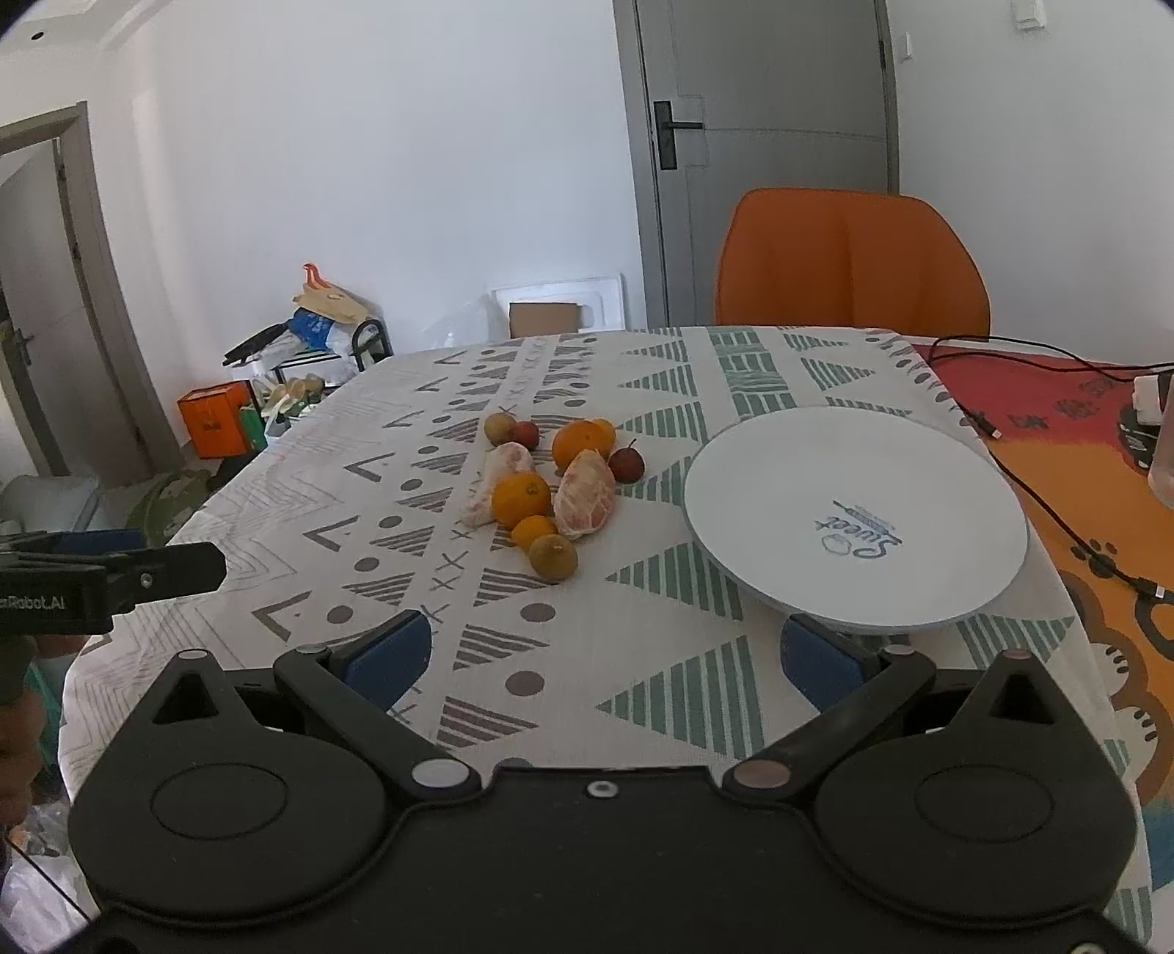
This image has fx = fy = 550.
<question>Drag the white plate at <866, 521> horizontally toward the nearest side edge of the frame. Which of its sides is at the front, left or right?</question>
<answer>right</answer>
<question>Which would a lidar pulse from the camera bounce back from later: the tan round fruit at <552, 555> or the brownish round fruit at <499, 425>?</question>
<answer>the brownish round fruit</answer>
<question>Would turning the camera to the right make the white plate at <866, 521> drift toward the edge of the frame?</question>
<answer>no</answer>
